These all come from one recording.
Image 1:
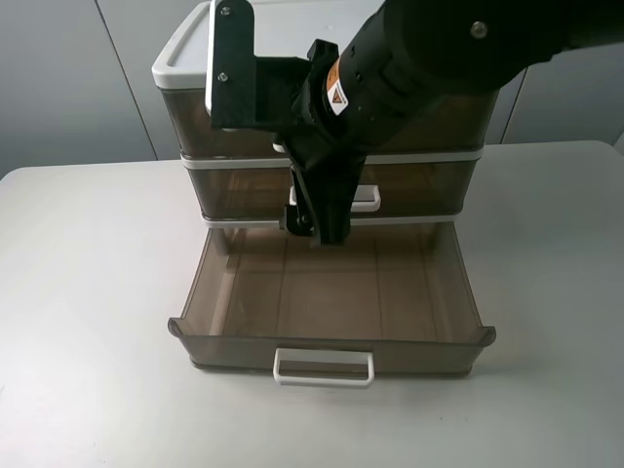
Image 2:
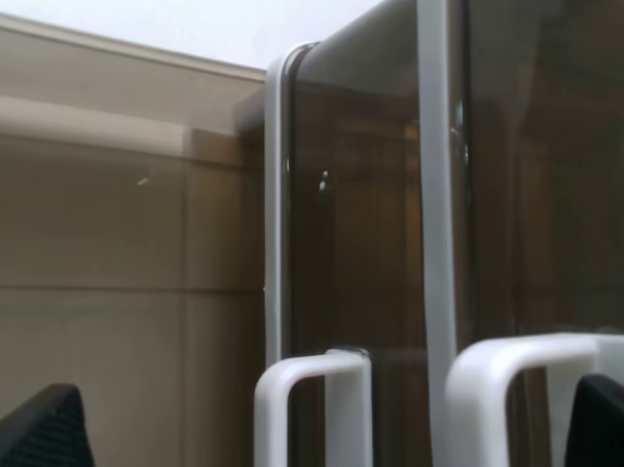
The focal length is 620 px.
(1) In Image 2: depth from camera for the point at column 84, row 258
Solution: Depth: 11.8in.
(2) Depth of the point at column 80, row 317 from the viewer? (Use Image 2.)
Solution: Close to 11.7in.
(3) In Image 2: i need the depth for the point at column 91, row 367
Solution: It's roughly 11.9in from the lens.
